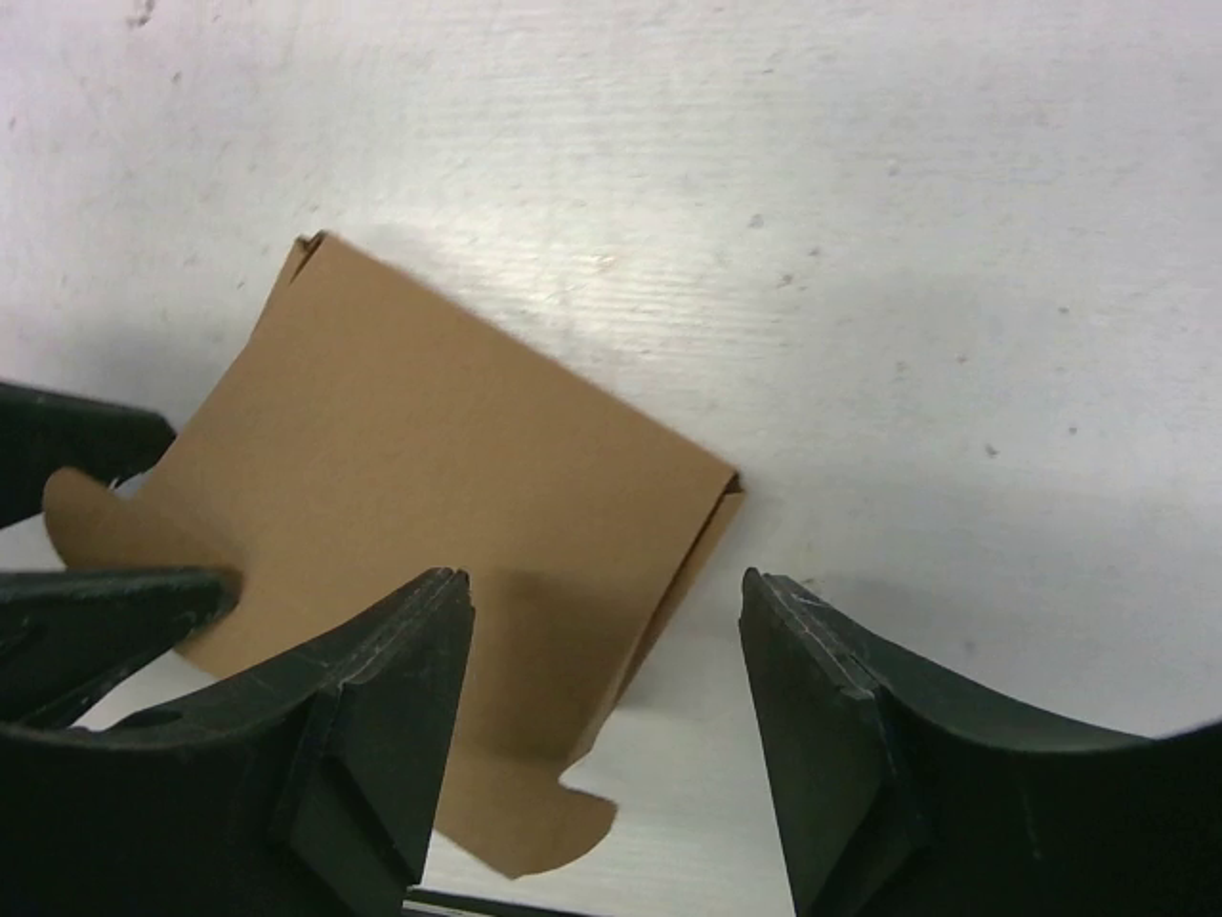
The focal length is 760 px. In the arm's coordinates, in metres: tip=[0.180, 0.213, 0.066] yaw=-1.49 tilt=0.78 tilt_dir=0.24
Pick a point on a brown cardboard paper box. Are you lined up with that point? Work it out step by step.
Brown cardboard paper box: at (384, 438)
Where the gripper would land, going straight down: (616, 519)
Error right in the picture: about -0.057 m
Error up in the picture: about 0.019 m
Picture right, in the arm's axes = (cos(yaw), sin(yaw)) = (cos(-1.49), sin(-1.49)) = (0.081, -0.997)
Picture up, in the arm's axes = (-sin(yaw), cos(yaw)) = (0.997, 0.081)
Move = error right * picture right + error up * picture up = -0.057 * (0.081, -0.997) + 0.019 * (0.997, 0.081) = (0.014, 0.058) m
New position = tip + move = (0.180, 0.213) + (0.014, 0.058) = (0.194, 0.271) m
Length of the move = sqrt(0.014^2 + 0.058^2) = 0.060 m
Lined up (within 0.02 m)? 0.060 >= 0.02, so no
